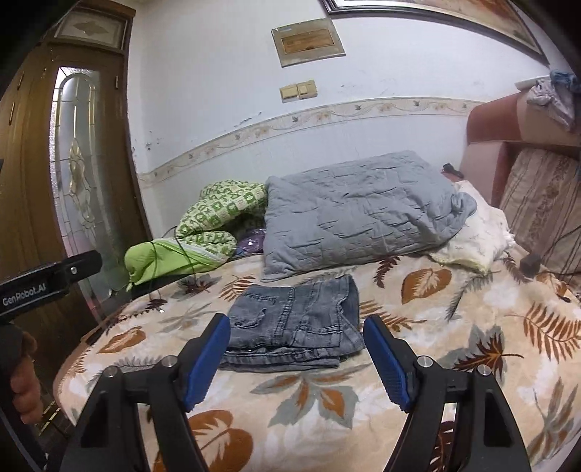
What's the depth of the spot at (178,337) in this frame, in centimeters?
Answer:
40.2 centimeters
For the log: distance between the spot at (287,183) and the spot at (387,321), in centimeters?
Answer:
56.5 centimeters
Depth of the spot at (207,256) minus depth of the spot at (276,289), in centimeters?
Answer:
23.8 centimeters
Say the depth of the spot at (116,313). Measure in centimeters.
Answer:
55.4 centimeters
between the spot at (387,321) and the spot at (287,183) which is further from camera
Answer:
The spot at (287,183)
